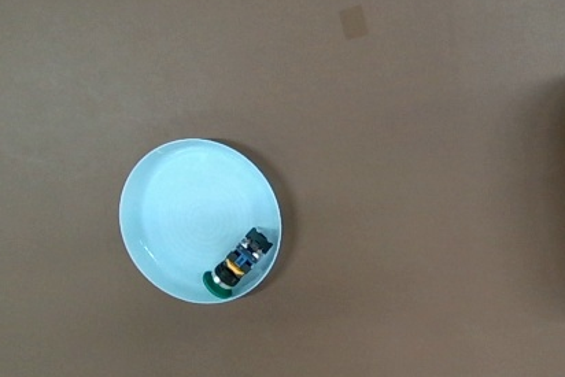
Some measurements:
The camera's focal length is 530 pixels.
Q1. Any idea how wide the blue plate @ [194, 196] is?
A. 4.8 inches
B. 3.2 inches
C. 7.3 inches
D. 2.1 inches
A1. C.

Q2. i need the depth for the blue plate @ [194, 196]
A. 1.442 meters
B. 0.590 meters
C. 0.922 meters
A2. B.

